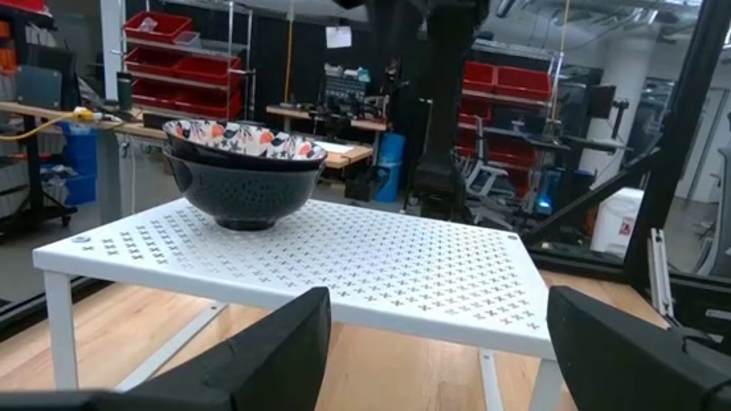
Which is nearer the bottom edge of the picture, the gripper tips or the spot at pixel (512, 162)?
The gripper tips.
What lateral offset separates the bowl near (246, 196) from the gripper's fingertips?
121 millimeters to the left.
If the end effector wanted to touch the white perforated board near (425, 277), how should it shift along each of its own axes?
3 millimeters to the right, 71 millimeters down, 167 millimeters forward.
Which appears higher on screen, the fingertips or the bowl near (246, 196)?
The bowl near (246, 196).
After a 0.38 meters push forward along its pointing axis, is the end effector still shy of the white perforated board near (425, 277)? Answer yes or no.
No.
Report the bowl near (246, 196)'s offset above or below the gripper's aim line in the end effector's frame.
22 millimeters down.
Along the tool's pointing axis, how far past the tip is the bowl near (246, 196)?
193 millimeters.
